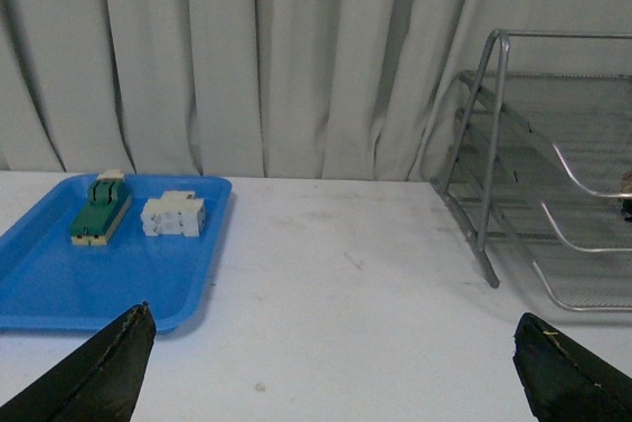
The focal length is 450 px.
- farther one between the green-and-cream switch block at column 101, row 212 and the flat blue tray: the green-and-cream switch block
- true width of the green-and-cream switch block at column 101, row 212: 2.1 in
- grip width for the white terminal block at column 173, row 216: 3.3 in
